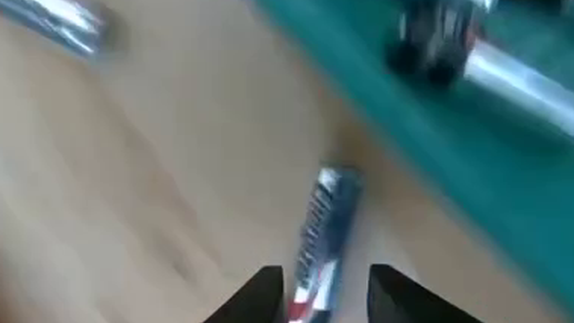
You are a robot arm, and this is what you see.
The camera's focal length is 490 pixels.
the surface at (268,250) distance from lens (m) = 0.135
sensor-to-surface at (408,316) distance (m) = 0.077
the surface at (418,261) distance from viewpoint (m) = 0.134
the surface at (114,288) depth value (m) = 0.139
camera range to the surface at (406,8) (m) = 0.109
range the surface at (418,261) to the surface at (506,273) (m) = 0.024
